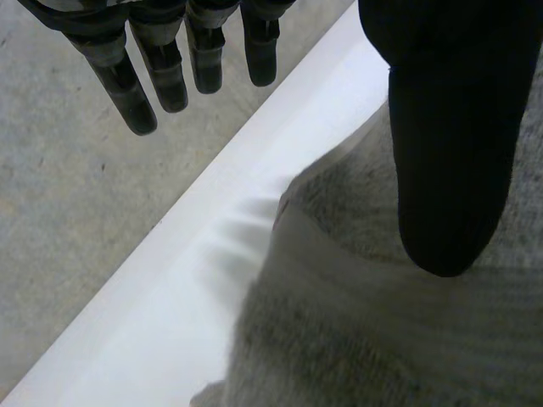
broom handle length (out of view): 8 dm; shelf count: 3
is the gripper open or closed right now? it looks open
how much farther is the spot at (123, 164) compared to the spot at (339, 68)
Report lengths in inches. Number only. 2.7
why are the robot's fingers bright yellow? they're not yellow, they're black
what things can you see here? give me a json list ["black robot fingers", "grey fabric", "white surface", "grey floor"]
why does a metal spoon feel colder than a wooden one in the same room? metal conducts heat away from your hand faster than wood does.
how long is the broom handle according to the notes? 8 dm
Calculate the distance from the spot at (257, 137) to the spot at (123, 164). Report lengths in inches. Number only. 7.1
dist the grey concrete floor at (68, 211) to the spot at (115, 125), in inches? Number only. 4.8
